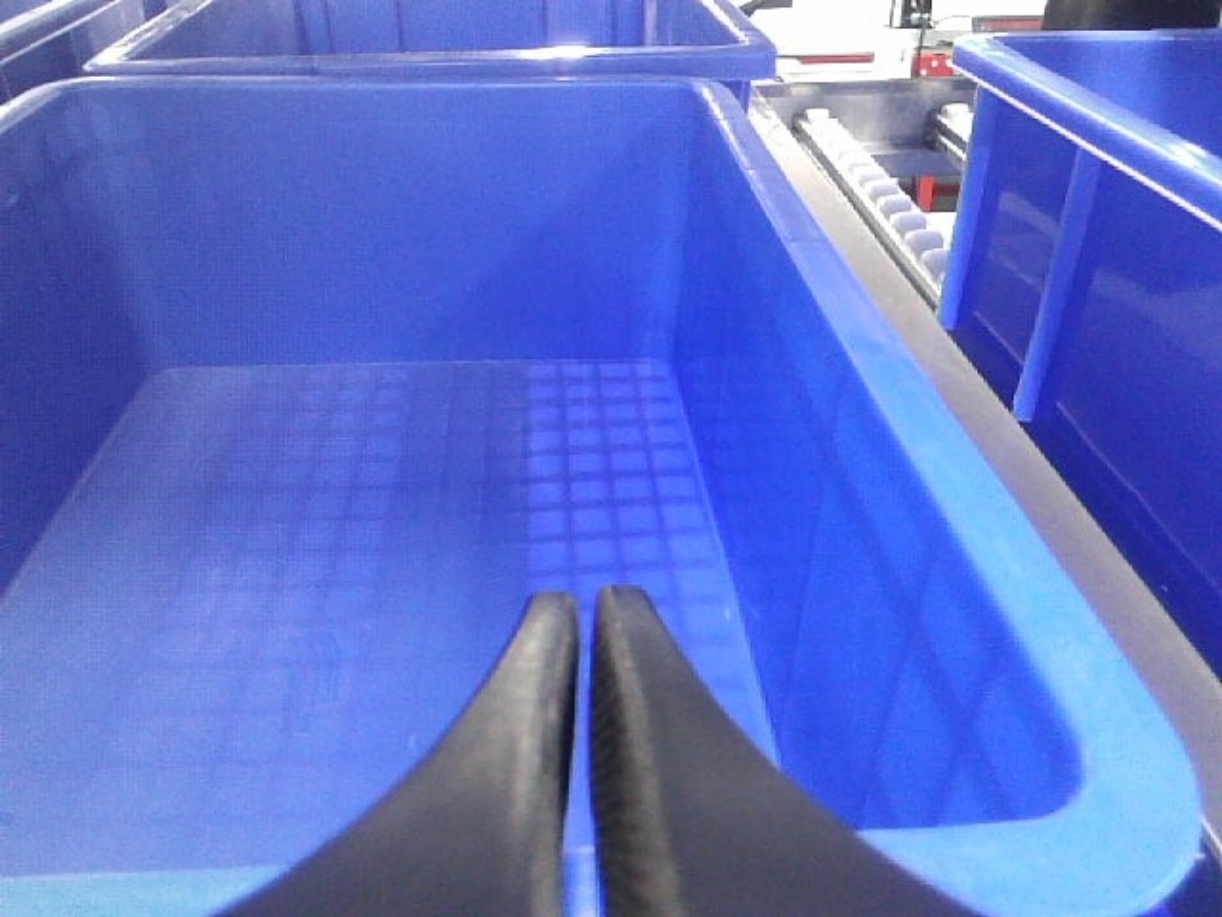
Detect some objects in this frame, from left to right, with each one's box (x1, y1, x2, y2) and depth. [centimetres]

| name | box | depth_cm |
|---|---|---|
| blue plastic bin | [0, 78, 1199, 917] | 52.4 |
| blue plastic bin | [941, 31, 1222, 672] | 42.9 |

